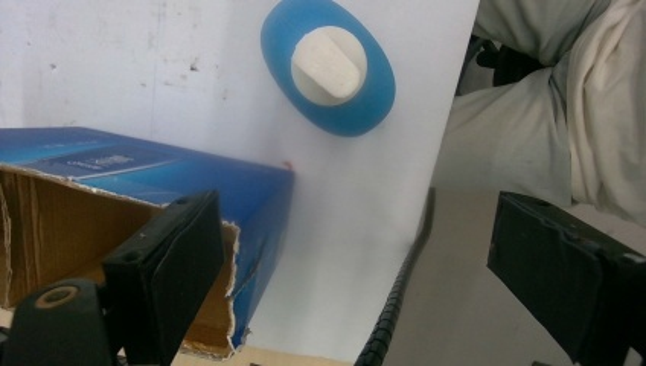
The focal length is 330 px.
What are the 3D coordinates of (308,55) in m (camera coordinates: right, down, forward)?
(-0.006, -0.054, 0.139)

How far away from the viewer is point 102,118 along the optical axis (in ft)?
1.165

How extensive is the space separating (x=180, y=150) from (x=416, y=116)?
0.786 ft

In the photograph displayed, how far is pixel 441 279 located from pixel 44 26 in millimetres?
1060

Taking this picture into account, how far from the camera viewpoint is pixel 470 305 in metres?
1.043

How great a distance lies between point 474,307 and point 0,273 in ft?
3.705

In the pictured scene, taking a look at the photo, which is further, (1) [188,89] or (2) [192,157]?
(1) [188,89]

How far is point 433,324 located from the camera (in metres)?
1.069

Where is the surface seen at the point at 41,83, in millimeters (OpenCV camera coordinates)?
(-303, -108, 354)

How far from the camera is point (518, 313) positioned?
1.038 metres

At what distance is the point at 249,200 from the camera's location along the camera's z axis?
0.235m

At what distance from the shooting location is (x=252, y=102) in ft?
1.104

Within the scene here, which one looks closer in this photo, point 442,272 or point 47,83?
point 47,83

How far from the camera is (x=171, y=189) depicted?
21.7 centimetres

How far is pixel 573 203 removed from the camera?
447mm

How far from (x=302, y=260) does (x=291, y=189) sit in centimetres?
8.3

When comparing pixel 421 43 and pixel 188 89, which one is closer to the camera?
pixel 421 43

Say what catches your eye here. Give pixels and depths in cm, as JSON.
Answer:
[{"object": "bottle", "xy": [328, 69], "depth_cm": 13.4}]
